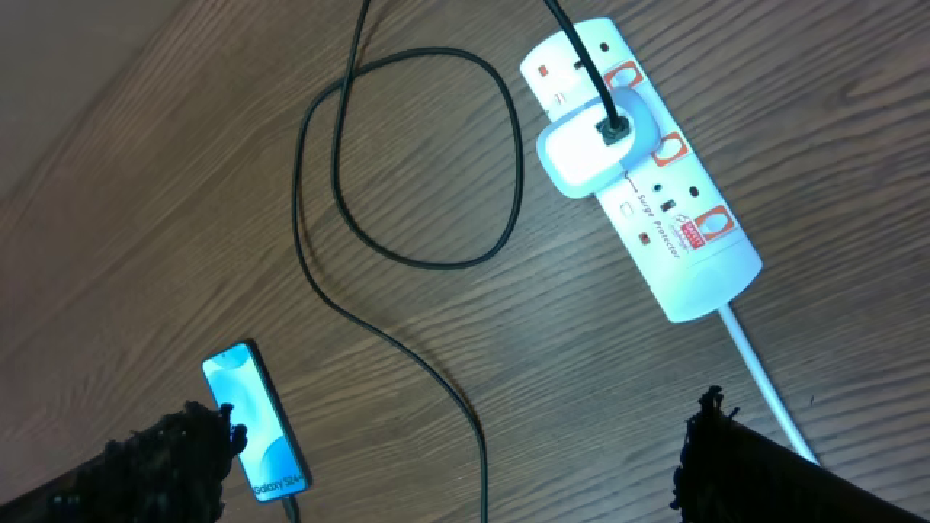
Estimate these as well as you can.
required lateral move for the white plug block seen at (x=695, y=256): right
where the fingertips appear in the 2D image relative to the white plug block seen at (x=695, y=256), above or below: below
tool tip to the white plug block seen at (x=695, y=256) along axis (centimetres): 19.7
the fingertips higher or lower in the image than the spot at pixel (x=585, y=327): lower
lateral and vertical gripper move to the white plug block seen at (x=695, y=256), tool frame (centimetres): 14.5 to the right, 4.9 down
